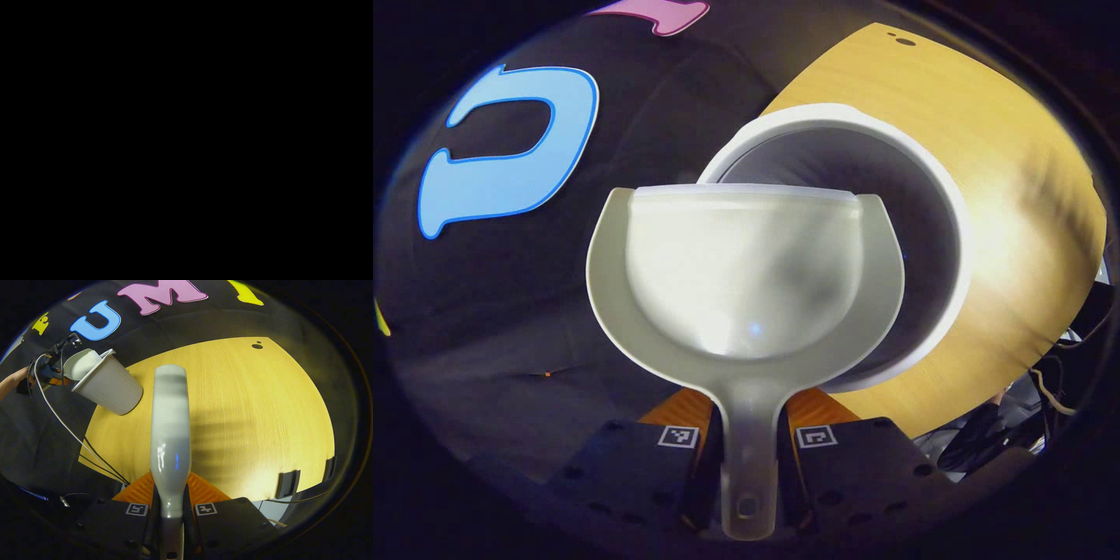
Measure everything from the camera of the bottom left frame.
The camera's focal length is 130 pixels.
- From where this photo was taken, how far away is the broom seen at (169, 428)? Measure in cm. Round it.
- Around 10 centimeters
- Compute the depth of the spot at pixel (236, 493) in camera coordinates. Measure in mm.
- Around 229 millimeters
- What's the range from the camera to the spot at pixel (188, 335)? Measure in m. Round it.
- Around 0.55 meters
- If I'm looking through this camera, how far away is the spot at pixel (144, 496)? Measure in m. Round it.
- Around 0.08 meters
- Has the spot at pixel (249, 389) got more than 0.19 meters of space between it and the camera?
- Yep
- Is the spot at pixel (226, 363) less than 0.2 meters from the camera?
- Nope
